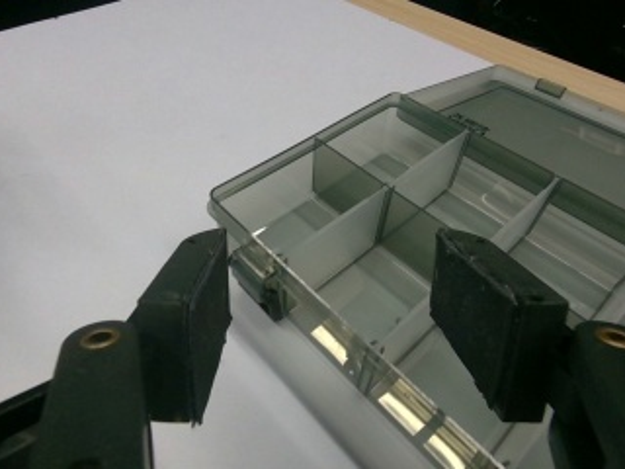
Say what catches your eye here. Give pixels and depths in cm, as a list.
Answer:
- rooms [372, 243]: 21.4 cm

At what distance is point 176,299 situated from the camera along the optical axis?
70 millimetres

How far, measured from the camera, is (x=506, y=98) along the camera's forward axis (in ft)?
0.986

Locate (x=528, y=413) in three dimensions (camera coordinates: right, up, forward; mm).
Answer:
(38, -32, 76)

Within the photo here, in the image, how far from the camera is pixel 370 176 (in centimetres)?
19.4

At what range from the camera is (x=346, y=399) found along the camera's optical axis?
168mm

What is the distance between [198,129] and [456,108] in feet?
0.561

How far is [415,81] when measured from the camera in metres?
0.330

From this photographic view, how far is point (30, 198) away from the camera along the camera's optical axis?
23.3cm

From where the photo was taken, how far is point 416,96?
0.263 metres

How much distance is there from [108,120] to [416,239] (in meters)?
0.223

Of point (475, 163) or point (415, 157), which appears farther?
point (415, 157)

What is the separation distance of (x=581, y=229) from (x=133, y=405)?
21.6 cm

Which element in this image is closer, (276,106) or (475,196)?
(475,196)

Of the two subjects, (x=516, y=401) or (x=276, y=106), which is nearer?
(x=516, y=401)

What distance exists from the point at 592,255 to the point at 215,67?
0.937 feet

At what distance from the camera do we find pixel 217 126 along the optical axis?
0.933 feet

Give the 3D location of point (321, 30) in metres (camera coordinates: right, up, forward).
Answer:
(0.008, 0.185, 0.385)
